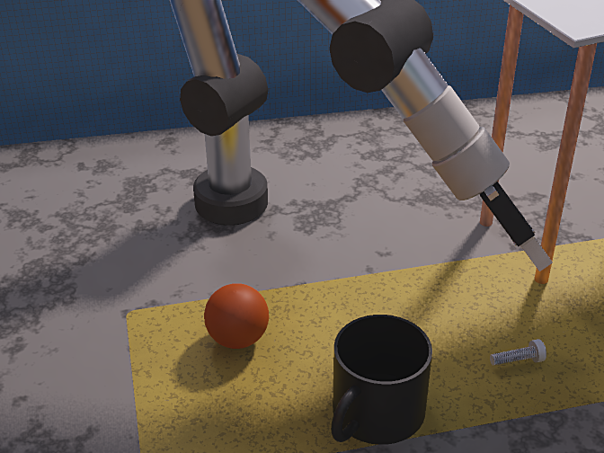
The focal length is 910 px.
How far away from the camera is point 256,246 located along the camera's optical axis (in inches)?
42.78

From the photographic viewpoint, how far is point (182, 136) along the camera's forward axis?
128.7 centimetres

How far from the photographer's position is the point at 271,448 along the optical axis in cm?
84.6

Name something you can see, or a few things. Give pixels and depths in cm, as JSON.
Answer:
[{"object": "bolt", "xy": [522, 353], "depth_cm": 91.9}, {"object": "mug", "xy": [383, 360], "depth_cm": 90.4}, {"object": "ball", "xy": [236, 315], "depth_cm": 90.8}]

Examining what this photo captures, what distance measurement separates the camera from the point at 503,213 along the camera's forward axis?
2.837 ft

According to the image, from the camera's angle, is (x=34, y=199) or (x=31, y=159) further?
(x=31, y=159)

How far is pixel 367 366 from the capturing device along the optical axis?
0.907 m

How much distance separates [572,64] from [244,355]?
2.625ft

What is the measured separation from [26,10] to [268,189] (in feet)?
1.336

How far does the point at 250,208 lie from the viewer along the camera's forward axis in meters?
1.111

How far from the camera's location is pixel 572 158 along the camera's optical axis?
929mm

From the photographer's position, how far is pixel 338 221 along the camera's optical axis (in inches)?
44.30

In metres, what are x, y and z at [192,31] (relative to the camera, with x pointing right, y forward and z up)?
(-0.119, 1.000, 0.212)

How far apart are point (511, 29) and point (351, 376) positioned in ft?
1.353

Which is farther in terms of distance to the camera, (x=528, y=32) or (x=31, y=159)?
(x=528, y=32)

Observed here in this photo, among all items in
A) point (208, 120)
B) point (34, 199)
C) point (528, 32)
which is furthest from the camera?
point (528, 32)

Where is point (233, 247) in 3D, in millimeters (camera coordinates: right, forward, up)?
(-82, 1085, -25)

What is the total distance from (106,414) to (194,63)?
0.396 meters
